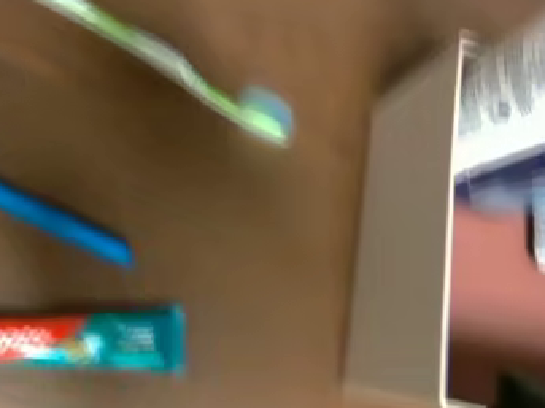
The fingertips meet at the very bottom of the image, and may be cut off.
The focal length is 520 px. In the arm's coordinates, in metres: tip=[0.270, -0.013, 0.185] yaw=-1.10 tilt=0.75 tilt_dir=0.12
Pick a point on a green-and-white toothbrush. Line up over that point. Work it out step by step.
Green-and-white toothbrush: pixel (261, 111)
Spot straight below the gripper: (117, 364)
Gap right in the image ≈ 0.076 m
Gap up in the image ≈ 0.150 m
Image right, in the arm's axes = (cos(yaw), sin(yaw)) = (cos(-1.10), sin(-1.10)) = (0.454, -0.891)
Image up, in the arm's axes = (-sin(yaw), cos(yaw)) = (0.891, 0.454)
Move = gap right × image right + gap up × image up = 0.076 × (0.454, -0.891) + 0.150 × (0.891, 0.454) = (0.168, 0.000) m
Goal = tip + move = (0.270, -0.013) + (0.168, 0.000) = (0.438, -0.013) m
Distance to move = √(0.168² + 0.000²) = 0.168 m
Lined up already (within 0.02 m)? 0.168 ≥ 0.02, so no
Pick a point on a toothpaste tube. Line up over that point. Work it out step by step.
Toothpaste tube: pixel (134, 338)
Spot straight below the gripper: (117, 364)
Gap right in the image ≈ 0.008 m
Gap up in the image ≈ 0.014 m
Image right, in the arm's axes = (cos(yaw), sin(yaw)) = (cos(-1.10), sin(-1.10)) = (0.454, -0.891)
Image up, in the arm's axes = (-sin(yaw), cos(yaw)) = (0.891, 0.454)
Move = gap right × image right + gap up × image up = 0.008 × (0.454, -0.891) + 0.014 × (0.891, 0.454) = (0.016, -0.001) m
Goal = tip + move = (0.270, -0.013) + (0.016, -0.001) = (0.286, -0.014) m
Distance to move = √(0.016² + (-0.001)²) = 0.016 m
Lined up already (within 0.02 m)? 0.016 < 0.02, so yes
